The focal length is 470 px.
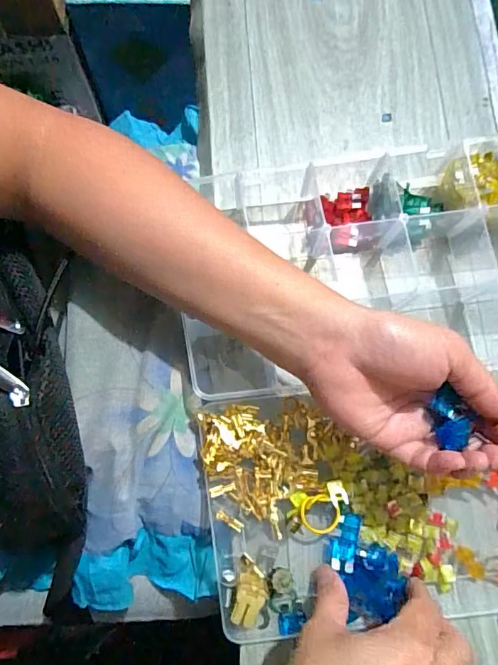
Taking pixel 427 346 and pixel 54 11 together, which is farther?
pixel 54 11

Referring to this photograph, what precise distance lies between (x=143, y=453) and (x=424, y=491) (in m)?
0.200

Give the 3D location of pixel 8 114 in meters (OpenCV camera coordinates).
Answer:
(-0.146, -0.130, 0.268)

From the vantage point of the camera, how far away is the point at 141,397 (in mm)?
332

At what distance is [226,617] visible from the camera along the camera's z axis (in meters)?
0.322

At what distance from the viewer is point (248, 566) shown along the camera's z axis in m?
0.325

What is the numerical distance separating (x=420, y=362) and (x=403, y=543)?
0.501 feet

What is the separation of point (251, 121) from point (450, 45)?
0.654ft

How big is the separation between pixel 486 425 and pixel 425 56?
34.7 cm

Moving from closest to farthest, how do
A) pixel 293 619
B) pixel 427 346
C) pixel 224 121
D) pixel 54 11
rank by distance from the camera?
pixel 427 346
pixel 293 619
pixel 224 121
pixel 54 11

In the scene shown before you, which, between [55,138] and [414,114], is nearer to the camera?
[55,138]

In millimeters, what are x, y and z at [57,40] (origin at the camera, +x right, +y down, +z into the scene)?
(-371, -555, 860)

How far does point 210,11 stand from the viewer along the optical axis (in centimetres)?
43.5

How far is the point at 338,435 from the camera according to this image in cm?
33.4

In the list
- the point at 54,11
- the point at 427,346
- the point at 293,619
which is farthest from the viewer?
the point at 54,11

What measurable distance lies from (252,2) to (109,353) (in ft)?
1.172

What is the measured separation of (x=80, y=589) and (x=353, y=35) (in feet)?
1.750

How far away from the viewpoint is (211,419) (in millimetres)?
326

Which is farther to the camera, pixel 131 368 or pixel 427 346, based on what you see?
pixel 131 368

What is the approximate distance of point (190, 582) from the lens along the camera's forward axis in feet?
1.182

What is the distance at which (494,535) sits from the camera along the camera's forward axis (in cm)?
35.2

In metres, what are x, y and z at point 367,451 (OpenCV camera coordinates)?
(0.080, 0.085, 0.335)

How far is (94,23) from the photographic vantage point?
2.909ft
